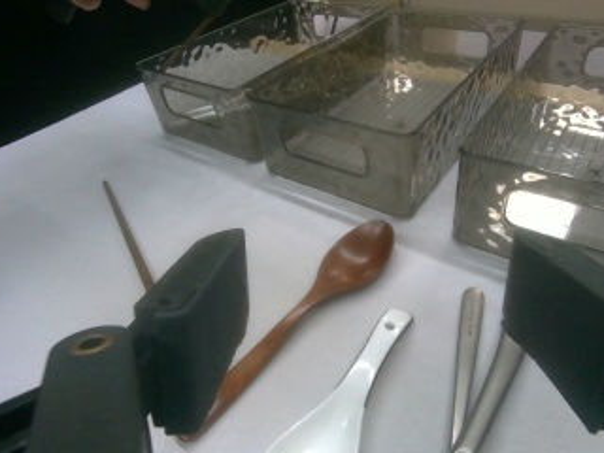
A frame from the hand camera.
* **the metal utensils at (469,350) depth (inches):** 9
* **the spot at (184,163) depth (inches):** 17
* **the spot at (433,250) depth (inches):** 11
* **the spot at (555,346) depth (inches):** 3
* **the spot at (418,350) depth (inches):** 9
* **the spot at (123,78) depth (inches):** 26
